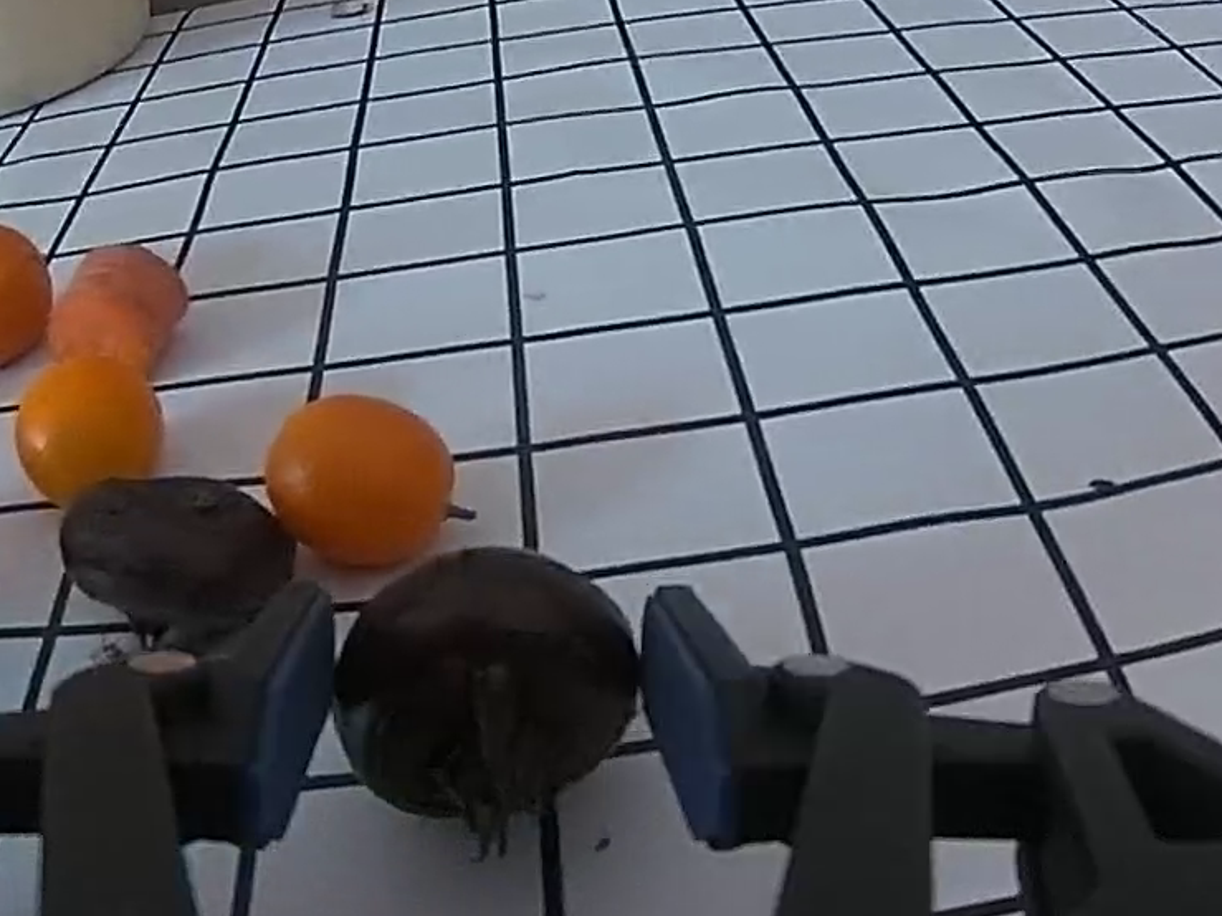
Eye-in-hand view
The real width of the dark fruit at (486, 680) is roughly 35 mm.
The camera sees the dark fruit at (486, 680) at a depth of 128 mm.
